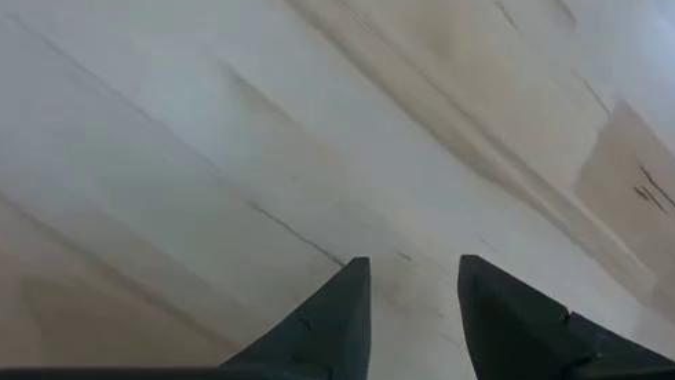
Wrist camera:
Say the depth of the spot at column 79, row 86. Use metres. 0.103 m
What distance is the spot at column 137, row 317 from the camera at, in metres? 0.102 m
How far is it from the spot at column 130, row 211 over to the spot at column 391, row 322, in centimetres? 7.0 cm
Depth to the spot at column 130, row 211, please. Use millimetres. 104 mm
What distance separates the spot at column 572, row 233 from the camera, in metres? 0.139 m
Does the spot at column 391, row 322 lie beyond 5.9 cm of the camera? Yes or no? yes
